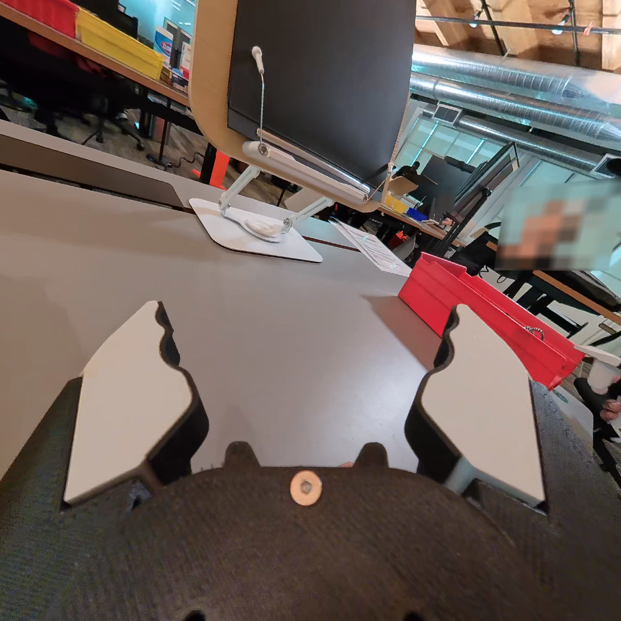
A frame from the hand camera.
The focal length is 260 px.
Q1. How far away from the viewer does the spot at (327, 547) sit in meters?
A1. 0.043

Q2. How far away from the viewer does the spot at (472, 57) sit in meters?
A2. 4.215

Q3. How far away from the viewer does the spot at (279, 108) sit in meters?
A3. 0.308

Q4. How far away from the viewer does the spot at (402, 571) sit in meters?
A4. 0.040

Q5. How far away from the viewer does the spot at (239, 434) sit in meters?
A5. 0.180

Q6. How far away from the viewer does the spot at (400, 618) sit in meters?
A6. 0.037

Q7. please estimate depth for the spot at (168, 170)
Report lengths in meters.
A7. 2.703

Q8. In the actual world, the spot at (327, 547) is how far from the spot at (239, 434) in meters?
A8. 0.154

